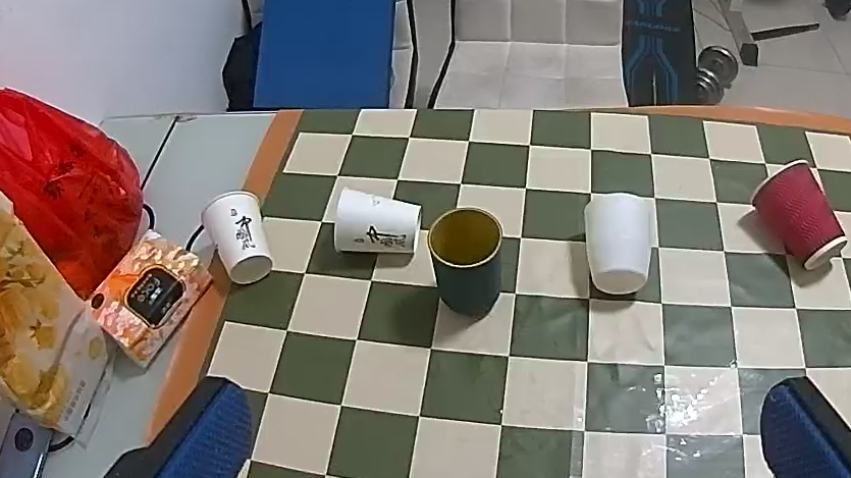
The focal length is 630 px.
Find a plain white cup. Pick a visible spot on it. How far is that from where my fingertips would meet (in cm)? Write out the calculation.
Where the fingertips would meet: pixel (501, 361), depth ≈ 13.1 cm
Plain white cup: pixel (617, 242), depth ≈ 63.5 cm
Ahead = object depth − fingertip depth = 63.5 − 13.1 = 50.4 cm
Right of the fingertips ≈ 11.7 cm
Down from the fingertips ≈ 1.0 cm
Straight-line distance = √(ahead² + right² + down²) = √(50.4² + 11.7² + 1.0²) = 51.7 cm
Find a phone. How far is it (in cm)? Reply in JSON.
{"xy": [15, 471], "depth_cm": 49.6}
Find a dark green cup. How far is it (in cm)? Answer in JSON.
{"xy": [465, 259], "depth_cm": 63.0}
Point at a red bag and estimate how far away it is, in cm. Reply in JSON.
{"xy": [40, 175], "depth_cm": 57.2}
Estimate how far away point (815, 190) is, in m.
0.668
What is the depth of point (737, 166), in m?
0.788
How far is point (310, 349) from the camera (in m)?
0.624
